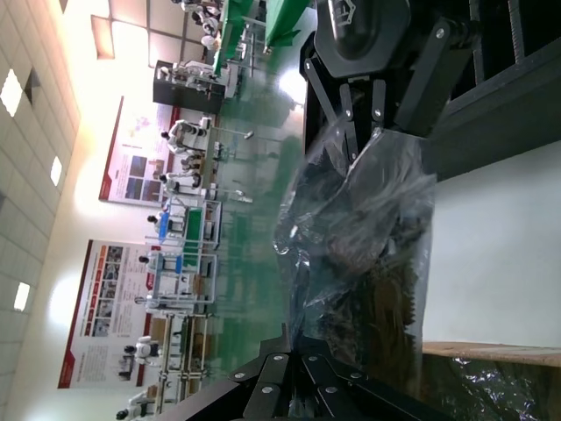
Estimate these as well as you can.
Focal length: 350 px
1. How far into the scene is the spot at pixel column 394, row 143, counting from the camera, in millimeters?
About 199 mm.
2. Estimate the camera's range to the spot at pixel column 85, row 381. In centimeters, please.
About 628.4 cm.
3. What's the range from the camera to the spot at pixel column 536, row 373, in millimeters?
About 337 mm.
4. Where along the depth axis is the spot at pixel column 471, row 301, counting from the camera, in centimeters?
About 44.5 cm.
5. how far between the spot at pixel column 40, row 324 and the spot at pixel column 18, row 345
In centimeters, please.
About 44.2 cm.
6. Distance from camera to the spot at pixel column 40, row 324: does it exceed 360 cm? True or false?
True.
